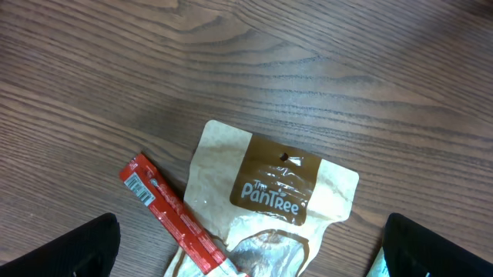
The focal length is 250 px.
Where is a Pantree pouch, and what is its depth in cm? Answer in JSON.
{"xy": [267, 193], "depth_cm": 22.0}
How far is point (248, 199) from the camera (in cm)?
21.8
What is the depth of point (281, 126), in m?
0.234
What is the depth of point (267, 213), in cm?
21.8
